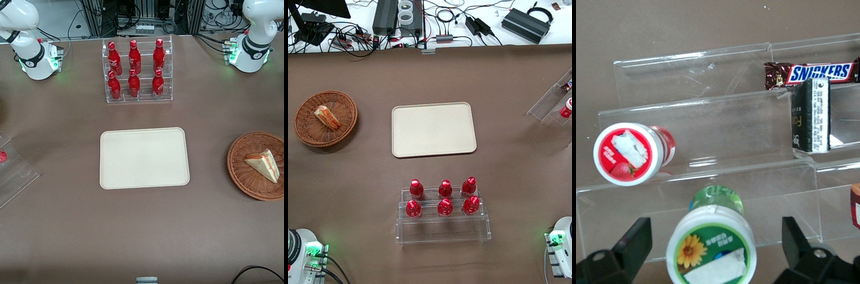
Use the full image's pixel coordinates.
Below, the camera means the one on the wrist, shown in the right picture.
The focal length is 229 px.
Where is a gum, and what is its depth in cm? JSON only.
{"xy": [711, 245], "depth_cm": 13.5}
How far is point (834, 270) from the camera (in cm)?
9.0
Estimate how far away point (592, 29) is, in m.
0.35
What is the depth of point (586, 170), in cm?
35.9
